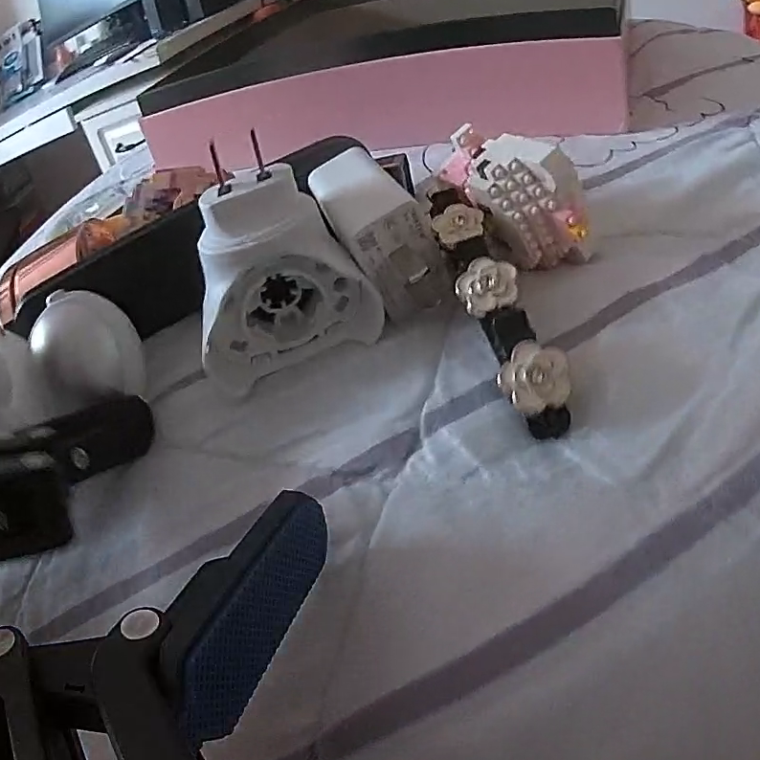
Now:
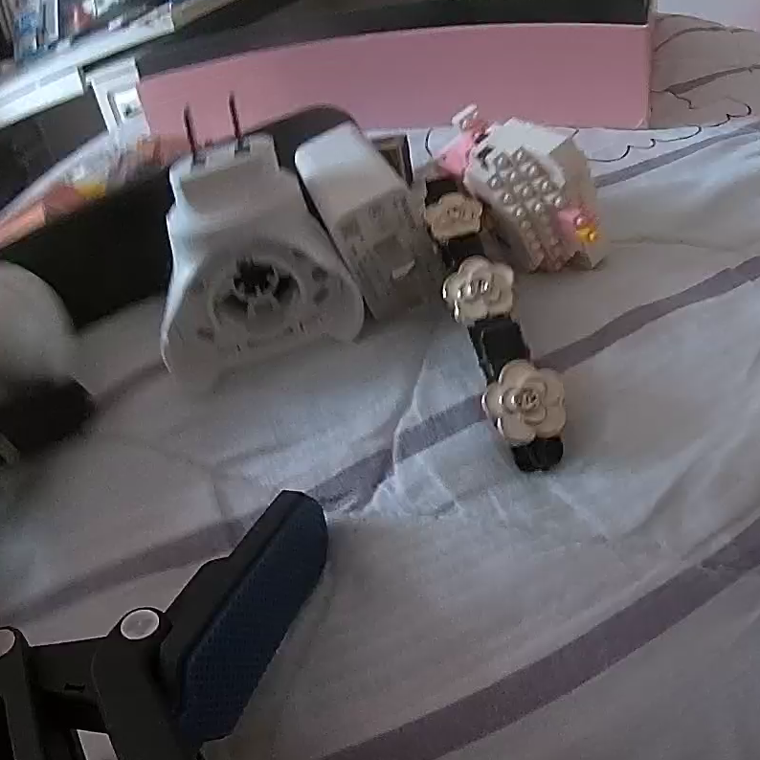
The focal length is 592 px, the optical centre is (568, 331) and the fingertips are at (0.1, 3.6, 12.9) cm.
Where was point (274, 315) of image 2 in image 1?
[299, 324]
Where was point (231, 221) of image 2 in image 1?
[257, 241]
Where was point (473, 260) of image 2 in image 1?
[479, 261]
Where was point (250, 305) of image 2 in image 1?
[276, 318]
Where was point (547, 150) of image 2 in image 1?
[538, 159]
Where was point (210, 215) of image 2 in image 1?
[238, 237]
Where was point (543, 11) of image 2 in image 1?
[519, 30]
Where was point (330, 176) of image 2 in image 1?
[344, 195]
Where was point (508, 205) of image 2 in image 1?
[507, 210]
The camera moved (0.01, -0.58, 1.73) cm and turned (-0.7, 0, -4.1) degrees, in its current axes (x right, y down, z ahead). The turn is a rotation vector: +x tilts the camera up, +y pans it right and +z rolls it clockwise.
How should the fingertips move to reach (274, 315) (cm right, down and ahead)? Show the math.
In image 1: (299, 324)
Lens distortion: too large to triangulate
Estimated depth ≈ 13.6 cm
Right of the camera ≈ -7.4 cm
Down from the camera ≈ -0.4 cm
Offset = (right, down, depth) - fingertips = (-7.4, -0.4, 13.6) - (0.1, 3.6, 12.9) = (-7.5, -4.0, 0.7) cm
Between the fingers? no
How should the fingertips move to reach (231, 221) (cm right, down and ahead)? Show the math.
In image 1: (257, 241)
Lens distortion: too large to triangulate
Estimated depth ≈ 11.8 cm
Right of the camera ≈ -7.7 cm
Down from the camera ≈ -2.5 cm
Offset = (right, down, depth) - fingertips = (-7.7, -2.5, 11.8) - (0.1, 3.6, 12.9) = (-7.8, -6.1, -1.1) cm
Between the fingers? no
